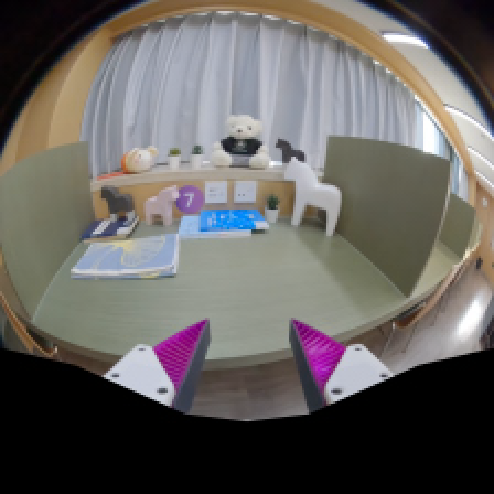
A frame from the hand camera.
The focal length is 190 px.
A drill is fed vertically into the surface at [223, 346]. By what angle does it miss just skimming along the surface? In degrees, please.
90°.
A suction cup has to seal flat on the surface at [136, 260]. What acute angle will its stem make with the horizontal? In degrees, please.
89°.
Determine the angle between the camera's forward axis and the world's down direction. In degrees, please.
60°.
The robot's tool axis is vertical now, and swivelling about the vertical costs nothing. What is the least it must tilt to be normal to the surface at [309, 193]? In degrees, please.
89°.
